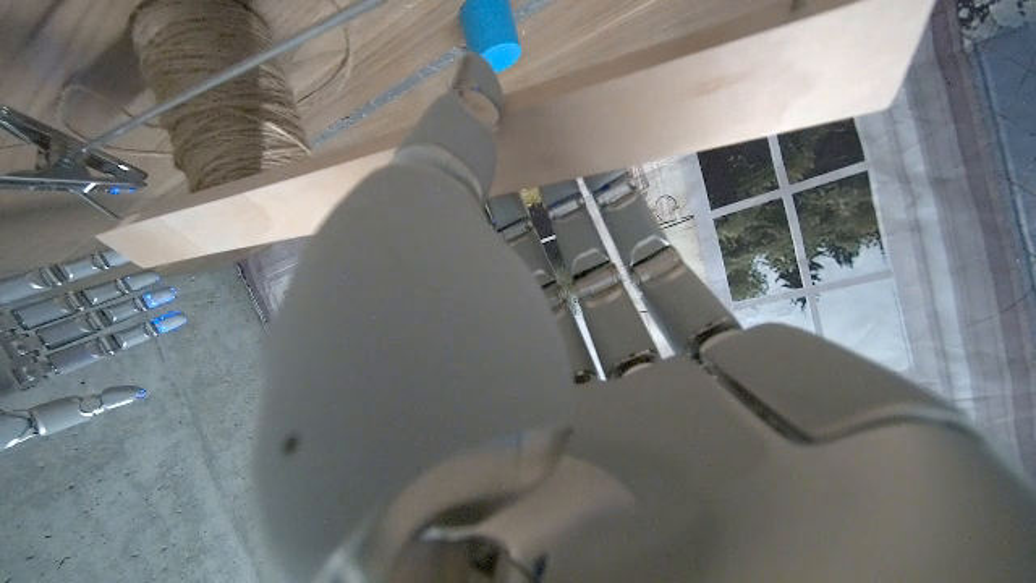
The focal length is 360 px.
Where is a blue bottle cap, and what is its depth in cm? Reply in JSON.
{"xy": [491, 33], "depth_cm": 26.3}
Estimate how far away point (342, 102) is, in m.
0.34
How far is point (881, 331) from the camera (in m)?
0.45
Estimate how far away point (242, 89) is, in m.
0.20
